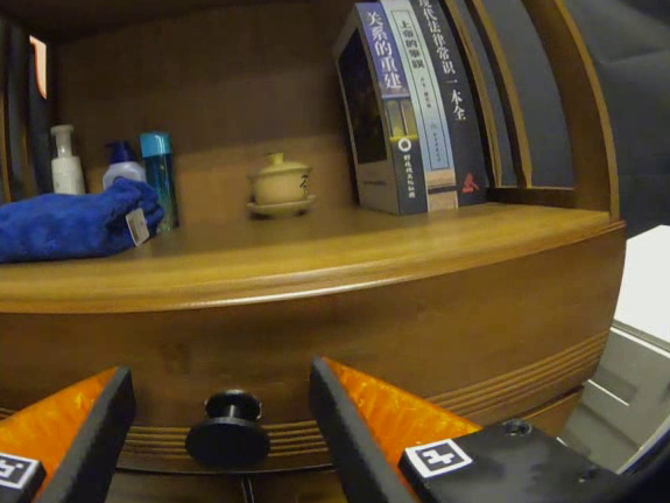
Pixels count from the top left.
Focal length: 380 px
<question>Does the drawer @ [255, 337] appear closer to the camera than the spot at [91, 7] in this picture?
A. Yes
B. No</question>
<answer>A. Yes</answer>
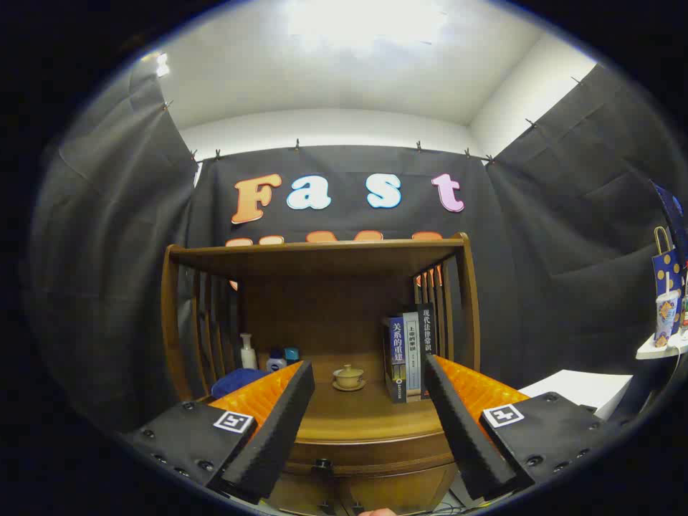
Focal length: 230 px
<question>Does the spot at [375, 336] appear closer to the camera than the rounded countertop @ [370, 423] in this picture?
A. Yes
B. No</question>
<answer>B. No</answer>
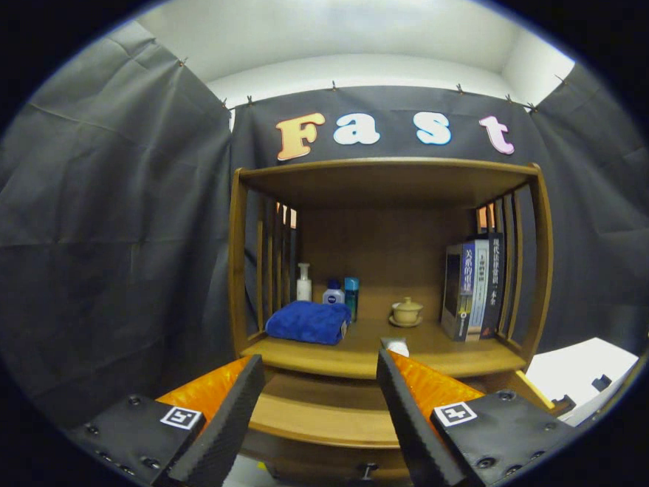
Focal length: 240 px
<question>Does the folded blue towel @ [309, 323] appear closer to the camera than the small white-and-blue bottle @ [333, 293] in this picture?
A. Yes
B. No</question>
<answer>A. Yes</answer>
